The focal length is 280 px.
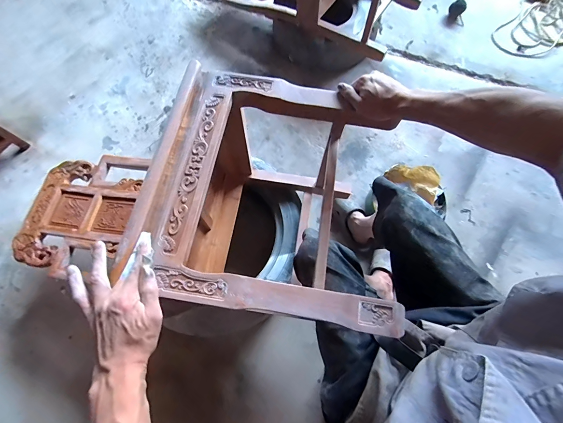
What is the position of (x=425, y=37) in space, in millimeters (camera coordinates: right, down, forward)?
(705, -847, 1343)

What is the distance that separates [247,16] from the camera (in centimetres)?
141.7

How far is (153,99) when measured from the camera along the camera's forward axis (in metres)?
1.278

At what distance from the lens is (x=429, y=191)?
0.985m

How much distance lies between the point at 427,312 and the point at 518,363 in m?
0.307

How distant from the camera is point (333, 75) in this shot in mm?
1277

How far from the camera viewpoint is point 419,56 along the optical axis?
1.353 meters

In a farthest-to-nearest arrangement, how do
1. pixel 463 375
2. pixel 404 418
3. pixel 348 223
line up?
pixel 348 223, pixel 404 418, pixel 463 375

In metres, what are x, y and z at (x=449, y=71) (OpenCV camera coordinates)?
(0.778, -0.643, 1.267)

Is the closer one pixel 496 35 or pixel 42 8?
pixel 496 35

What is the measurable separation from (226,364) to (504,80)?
1.682 m

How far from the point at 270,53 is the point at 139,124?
0.705 m

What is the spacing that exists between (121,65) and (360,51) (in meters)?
1.107

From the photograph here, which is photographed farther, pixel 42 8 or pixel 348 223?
pixel 42 8

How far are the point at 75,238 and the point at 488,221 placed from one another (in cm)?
143.1

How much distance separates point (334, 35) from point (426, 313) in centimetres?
112.0

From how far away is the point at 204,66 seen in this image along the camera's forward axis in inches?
52.70

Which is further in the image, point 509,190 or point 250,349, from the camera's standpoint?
point 509,190

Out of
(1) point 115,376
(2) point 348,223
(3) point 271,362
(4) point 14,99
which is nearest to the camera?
(1) point 115,376

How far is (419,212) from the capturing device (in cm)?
56.0

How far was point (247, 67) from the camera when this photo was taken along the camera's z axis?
1.339 meters

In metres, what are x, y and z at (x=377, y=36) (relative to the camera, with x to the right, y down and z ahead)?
(0.467, -0.842, 1.334)

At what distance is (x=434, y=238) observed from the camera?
539 millimetres
